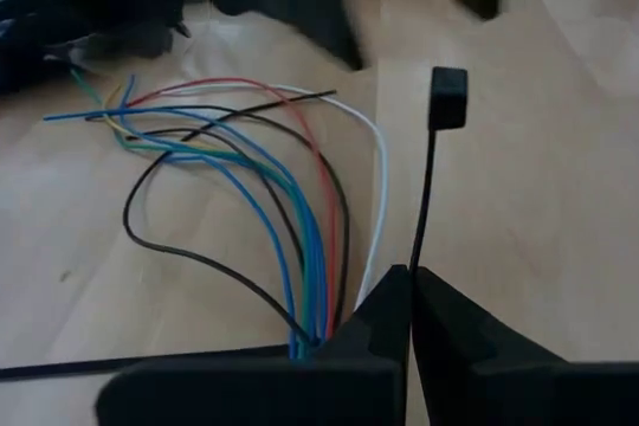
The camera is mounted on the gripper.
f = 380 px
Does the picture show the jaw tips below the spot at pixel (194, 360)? No
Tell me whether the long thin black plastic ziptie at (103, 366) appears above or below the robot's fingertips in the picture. Below
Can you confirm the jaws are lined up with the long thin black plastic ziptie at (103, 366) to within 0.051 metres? No
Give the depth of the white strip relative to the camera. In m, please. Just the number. 0.188
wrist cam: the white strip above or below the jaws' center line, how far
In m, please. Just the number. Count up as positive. 0.004
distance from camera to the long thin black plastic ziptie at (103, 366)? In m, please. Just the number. 0.144
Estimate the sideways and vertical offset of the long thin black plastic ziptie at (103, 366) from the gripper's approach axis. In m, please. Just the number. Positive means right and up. [-0.113, -0.047]
